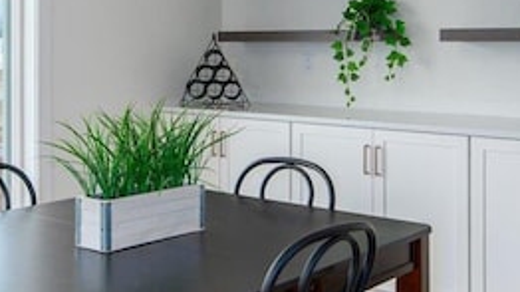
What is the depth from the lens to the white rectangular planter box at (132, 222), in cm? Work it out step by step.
Edges: (75, 227), (204, 212)
Physical size across the view ≈ 34.1 cm
Apparent size = √((204 − 75)² + (227 − 212)²) = 130 px
Focal length ≈ 840 px
Depth = focal length × physical size ÷ apparent size = 840 × 34.1 ÷ 130 = 220.3 cm
